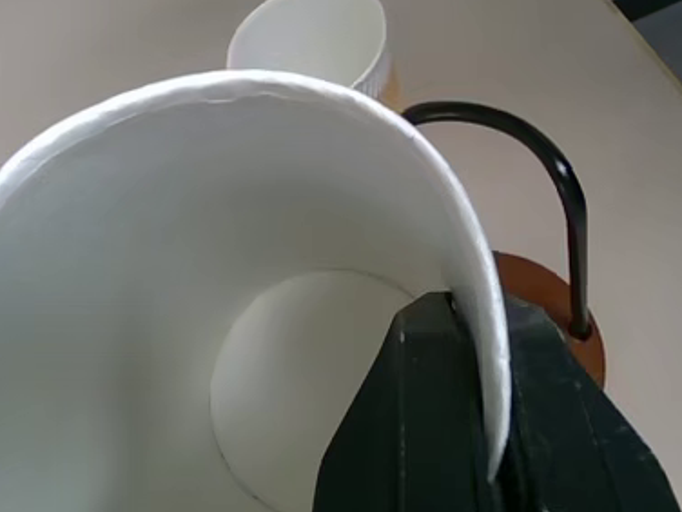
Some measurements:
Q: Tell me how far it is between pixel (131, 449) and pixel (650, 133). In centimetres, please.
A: It comes to 29.5 cm.
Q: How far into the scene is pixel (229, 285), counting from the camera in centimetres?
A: Roughly 12.6 cm.
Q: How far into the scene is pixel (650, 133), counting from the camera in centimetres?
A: Around 33.0 cm.
